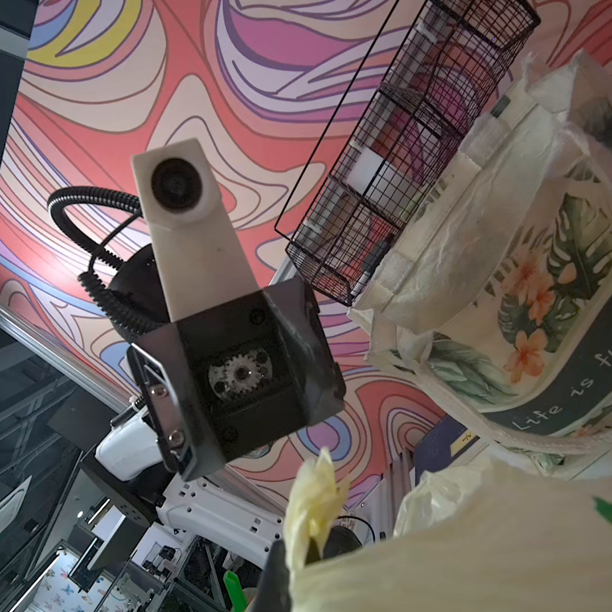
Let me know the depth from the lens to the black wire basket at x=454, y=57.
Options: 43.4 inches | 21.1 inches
21.1 inches
